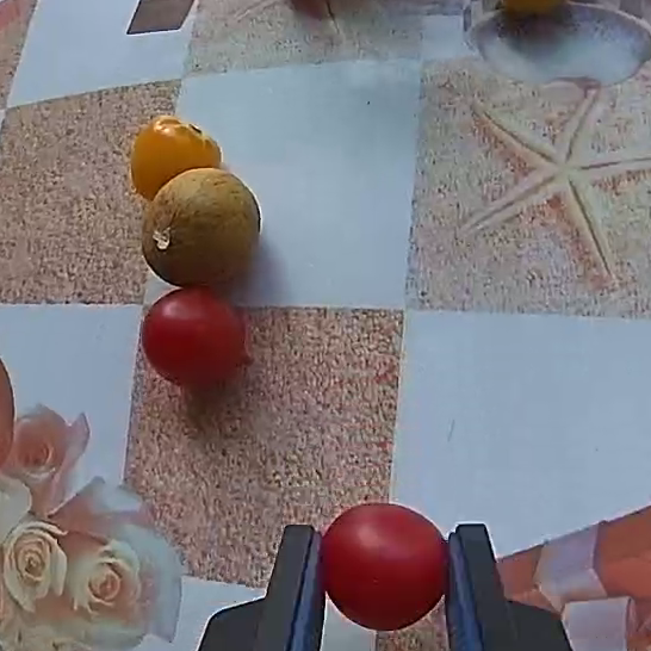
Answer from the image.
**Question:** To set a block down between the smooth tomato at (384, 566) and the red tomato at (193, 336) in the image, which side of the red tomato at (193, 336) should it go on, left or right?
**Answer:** right

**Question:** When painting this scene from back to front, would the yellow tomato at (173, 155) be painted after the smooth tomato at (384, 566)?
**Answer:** no

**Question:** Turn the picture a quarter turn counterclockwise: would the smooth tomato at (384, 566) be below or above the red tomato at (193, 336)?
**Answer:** above

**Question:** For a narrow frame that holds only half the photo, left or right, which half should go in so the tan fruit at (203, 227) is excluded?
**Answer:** right

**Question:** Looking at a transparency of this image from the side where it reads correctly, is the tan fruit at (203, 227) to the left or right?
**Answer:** left

